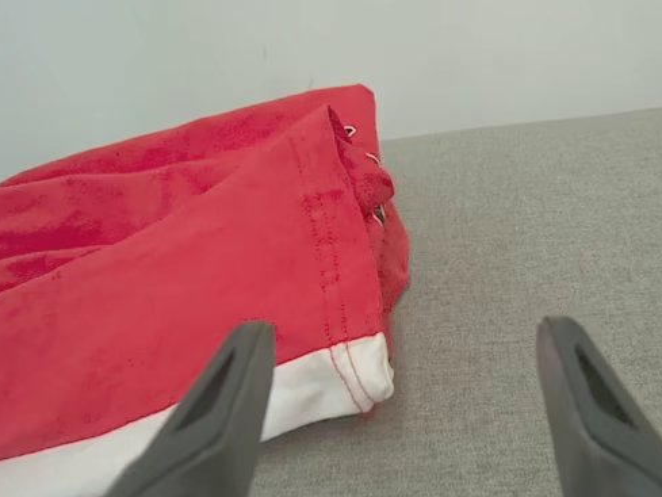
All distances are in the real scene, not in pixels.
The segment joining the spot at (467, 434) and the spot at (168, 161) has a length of 205 millimeters.
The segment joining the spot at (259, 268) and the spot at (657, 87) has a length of 494 millimeters.
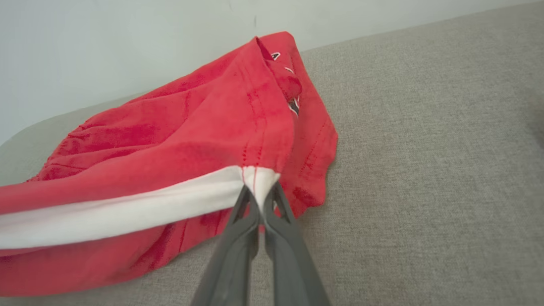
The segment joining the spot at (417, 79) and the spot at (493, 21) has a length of 130 millimeters.
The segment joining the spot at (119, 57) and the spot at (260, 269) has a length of 574 millimeters.
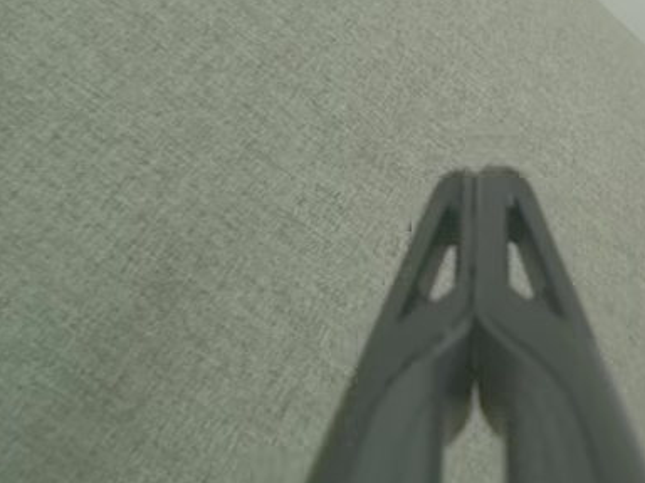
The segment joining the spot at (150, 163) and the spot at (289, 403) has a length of 64 millimeters.
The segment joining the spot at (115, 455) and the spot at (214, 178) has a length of 69 millimeters.
